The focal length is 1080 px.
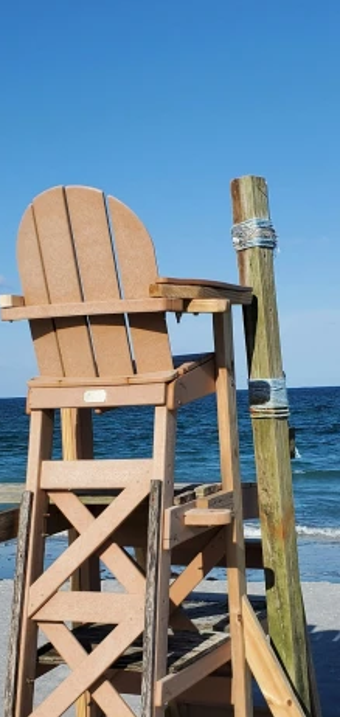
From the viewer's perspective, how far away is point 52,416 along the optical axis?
4.48 m

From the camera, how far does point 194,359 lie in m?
4.32

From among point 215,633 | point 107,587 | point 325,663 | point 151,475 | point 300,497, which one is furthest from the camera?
point 300,497

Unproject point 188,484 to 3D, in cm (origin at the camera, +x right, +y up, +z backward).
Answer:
(8, -57, -481)

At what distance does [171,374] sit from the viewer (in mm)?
3927

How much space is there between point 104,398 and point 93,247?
556mm

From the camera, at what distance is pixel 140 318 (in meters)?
3.94

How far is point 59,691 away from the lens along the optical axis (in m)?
3.97

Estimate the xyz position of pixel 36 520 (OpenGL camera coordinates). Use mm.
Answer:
(-522, -635, -4166)

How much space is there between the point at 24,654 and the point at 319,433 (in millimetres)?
39073

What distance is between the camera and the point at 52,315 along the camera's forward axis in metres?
4.00

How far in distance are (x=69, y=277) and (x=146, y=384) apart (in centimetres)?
49

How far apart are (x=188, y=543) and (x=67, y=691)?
1.06 m

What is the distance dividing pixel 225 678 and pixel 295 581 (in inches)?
24.0

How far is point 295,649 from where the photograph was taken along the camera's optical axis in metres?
4.79

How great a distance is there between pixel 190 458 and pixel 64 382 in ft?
102

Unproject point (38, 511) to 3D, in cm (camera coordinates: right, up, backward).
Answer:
(-52, -60, -417)

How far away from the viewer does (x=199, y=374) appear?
4278 mm

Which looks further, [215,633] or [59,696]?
[215,633]

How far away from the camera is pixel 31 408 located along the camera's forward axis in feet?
13.8

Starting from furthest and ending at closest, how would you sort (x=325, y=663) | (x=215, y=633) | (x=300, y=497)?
(x=300, y=497), (x=325, y=663), (x=215, y=633)

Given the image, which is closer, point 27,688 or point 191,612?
point 27,688

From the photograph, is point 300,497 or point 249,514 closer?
point 249,514
